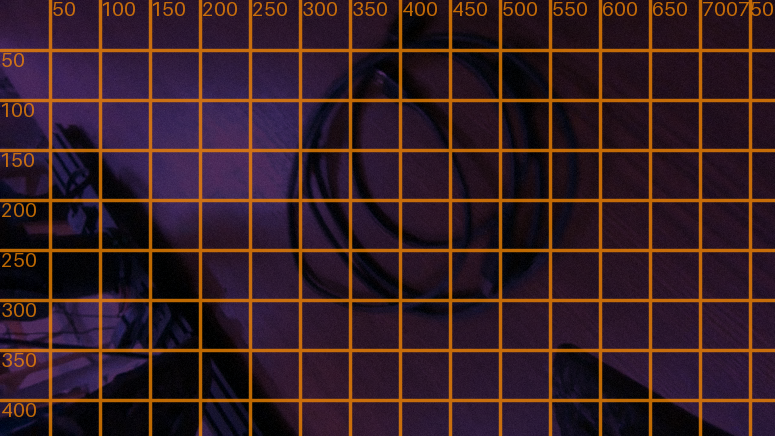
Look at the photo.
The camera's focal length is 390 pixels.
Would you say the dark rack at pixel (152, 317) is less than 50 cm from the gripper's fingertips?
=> Yes.
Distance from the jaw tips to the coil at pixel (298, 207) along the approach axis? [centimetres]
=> 22.1 cm forward.
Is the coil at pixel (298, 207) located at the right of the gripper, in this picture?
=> No.
